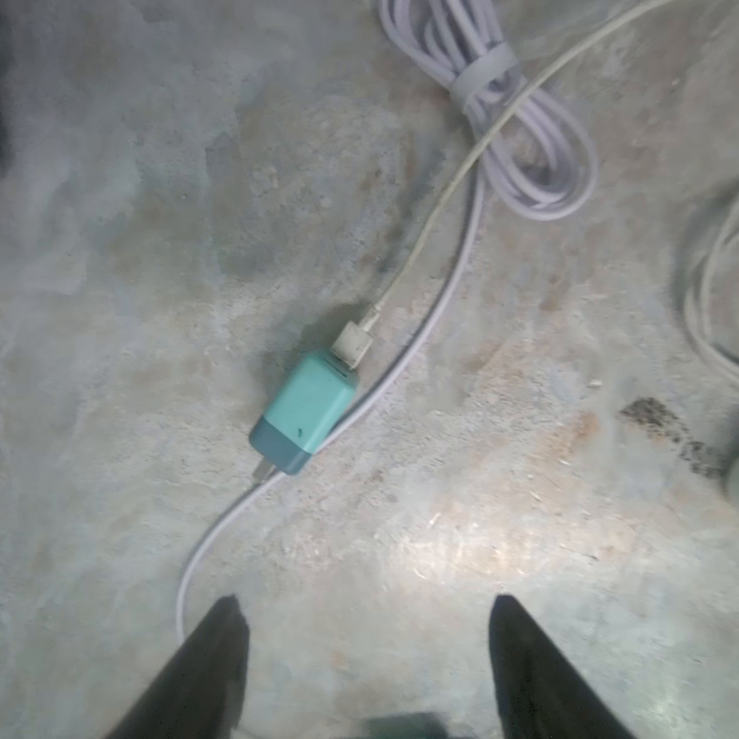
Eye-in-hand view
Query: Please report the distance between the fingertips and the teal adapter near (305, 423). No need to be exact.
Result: Approximately 9 cm.
